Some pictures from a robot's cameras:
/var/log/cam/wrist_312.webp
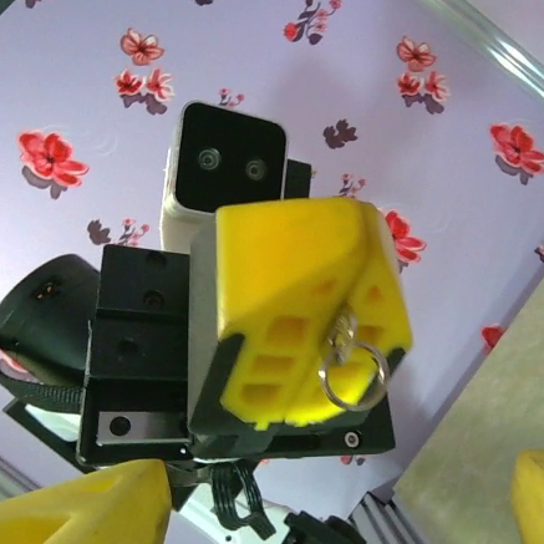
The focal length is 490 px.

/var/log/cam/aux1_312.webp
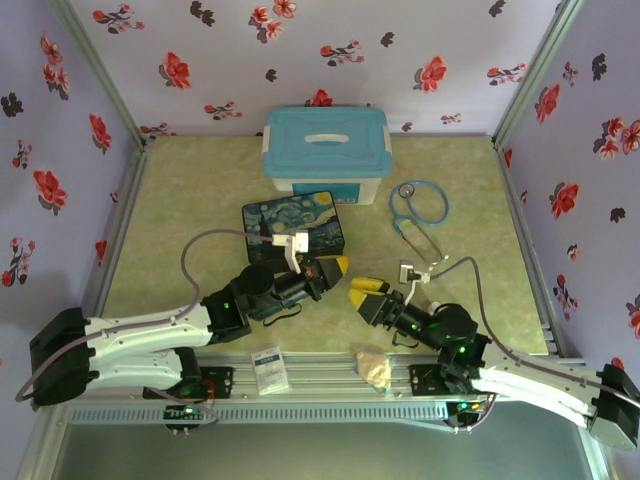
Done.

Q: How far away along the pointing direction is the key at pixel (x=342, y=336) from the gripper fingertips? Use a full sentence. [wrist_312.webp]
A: The approach-axis offset between the TCP and the key at pixel (x=342, y=336) is 3 cm.
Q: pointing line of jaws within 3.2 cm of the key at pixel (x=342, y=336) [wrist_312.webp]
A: Yes
